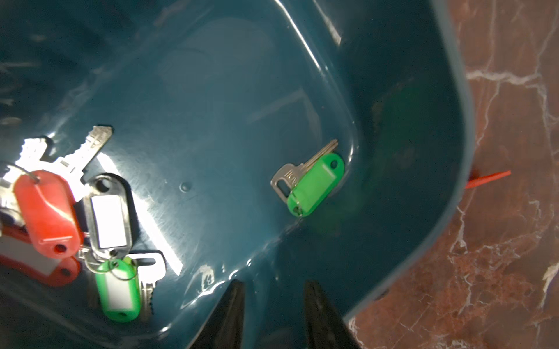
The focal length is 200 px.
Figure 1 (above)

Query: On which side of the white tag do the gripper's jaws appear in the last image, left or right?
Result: right
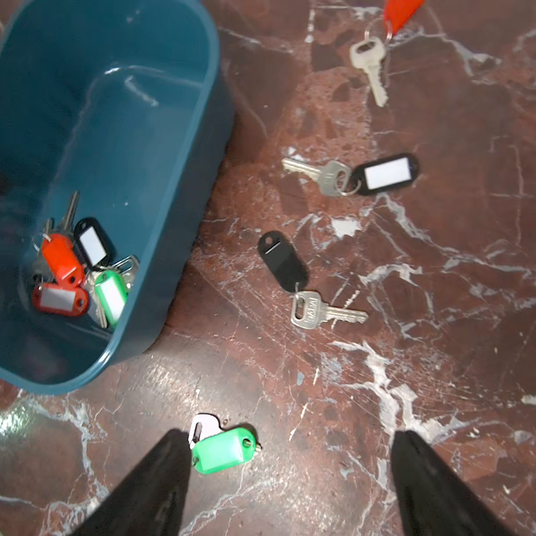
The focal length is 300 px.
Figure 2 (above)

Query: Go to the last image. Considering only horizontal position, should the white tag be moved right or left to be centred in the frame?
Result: left
